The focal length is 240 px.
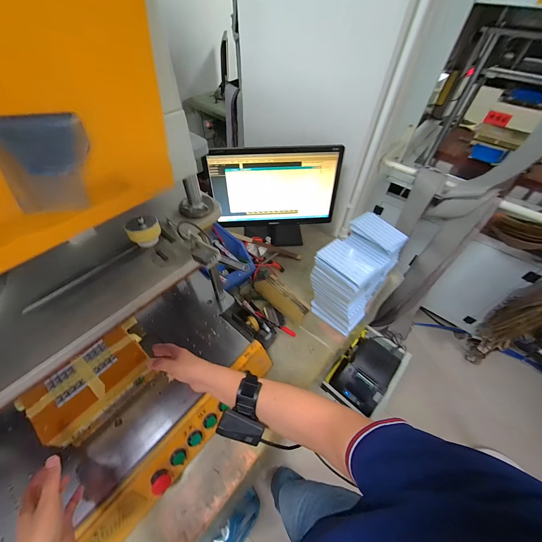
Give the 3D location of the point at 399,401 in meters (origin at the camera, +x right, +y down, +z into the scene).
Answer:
(0.758, 0.768, 1.426)

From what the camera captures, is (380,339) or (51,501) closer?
(51,501)

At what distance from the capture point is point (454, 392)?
116.2cm

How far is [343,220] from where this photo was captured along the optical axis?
1.045m

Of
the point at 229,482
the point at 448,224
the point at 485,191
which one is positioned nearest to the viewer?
the point at 229,482

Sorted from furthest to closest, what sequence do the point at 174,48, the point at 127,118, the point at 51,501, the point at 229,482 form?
the point at 174,48
the point at 229,482
the point at 51,501
the point at 127,118

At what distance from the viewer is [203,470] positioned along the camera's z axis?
20.87 inches

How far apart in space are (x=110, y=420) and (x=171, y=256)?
1.350ft

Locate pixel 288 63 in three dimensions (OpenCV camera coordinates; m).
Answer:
(0.061, -0.739, 0.860)

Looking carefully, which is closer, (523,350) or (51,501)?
(51,501)

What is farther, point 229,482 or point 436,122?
point 436,122

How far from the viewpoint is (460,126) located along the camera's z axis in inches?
55.44

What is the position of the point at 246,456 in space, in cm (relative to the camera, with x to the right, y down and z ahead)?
(-5.6, 41.8, 54.4)

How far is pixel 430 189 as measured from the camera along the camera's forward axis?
2.909 ft

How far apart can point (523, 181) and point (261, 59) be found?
126.3cm

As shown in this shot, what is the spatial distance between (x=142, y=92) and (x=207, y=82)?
238.8cm

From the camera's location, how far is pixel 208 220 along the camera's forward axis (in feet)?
1.488

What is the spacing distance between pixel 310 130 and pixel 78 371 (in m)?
1.032

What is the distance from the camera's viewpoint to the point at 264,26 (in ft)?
2.728

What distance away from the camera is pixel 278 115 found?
1.006m

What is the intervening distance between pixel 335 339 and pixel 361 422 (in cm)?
39.0

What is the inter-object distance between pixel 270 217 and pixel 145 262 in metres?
0.593

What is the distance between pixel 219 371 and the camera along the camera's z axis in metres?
0.426
